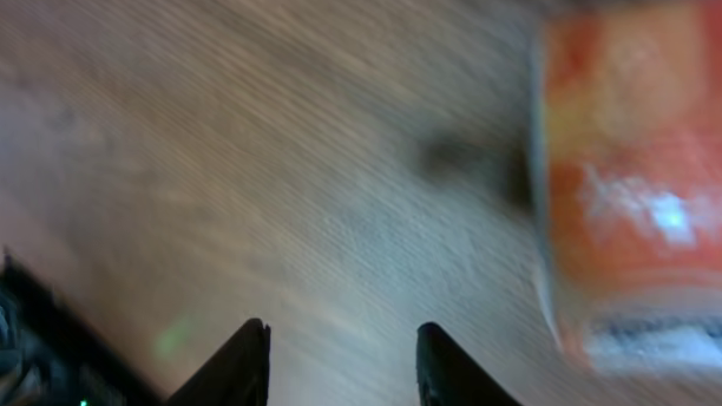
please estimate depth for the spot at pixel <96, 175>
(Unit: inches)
It's 8 inches away.
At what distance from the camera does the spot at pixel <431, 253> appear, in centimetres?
About 13 centimetres from the camera.
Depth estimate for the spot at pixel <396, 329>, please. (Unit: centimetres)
15 centimetres.
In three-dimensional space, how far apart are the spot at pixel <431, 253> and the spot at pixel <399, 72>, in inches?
2 inches or so.
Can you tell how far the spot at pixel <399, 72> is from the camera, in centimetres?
The camera is 11 centimetres from the spot at pixel <399, 72>.
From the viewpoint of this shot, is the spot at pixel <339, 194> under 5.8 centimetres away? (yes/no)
no
